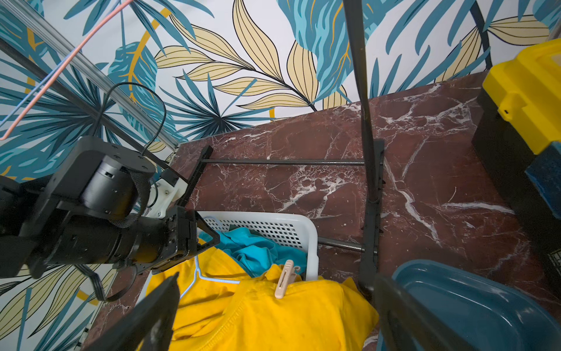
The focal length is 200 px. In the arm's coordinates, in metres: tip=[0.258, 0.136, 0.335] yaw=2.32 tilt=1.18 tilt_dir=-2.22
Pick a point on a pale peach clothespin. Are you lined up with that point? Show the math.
Pale peach clothespin: pixel (286, 279)
Spot straight below the gripper: (340, 323)
Gap right in the image ≈ -0.068 m
Gap up in the image ≈ 0.049 m
Image right, in the arm's axes = (cos(yaw), sin(yaw)) = (cos(2.32), sin(2.32)) = (-0.681, 0.732)
Image up, in the arm's axes = (-sin(yaw), cos(yaw)) = (-0.732, -0.681)
Move = gap right × image right + gap up × image up = -0.068 × (-0.681, 0.732) + 0.049 × (-0.732, -0.681) = (0.010, -0.083) m
Target = tip + move = (0.258, 0.136) + (0.010, -0.083) = (0.268, 0.053) m
Length of the move = √(0.010² + (-0.083)²) = 0.084 m
Lined up (within 0.02 m)? 0.084 ≥ 0.02, so no
